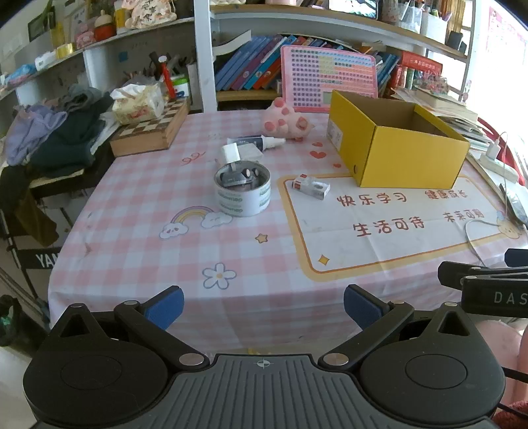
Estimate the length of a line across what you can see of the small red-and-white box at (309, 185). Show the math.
Physical size ≈ 5.9 cm
Opposite edges: (292, 180), (328, 192)
Size in pixels = √((328 - 292)² + (192 - 180)²) = 38 px
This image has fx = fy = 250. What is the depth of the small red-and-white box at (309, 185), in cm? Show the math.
Depth = focal length × physical size / size in pixels = 250 × 5.9 / 38 = 38.8 cm
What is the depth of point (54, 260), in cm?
75.7
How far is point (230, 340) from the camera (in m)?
0.312
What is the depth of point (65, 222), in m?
0.944
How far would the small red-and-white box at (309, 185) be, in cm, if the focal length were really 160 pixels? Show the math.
Depth = focal length × physical size / size in pixels = 160 × 5.9 / 38 = 24.8 cm
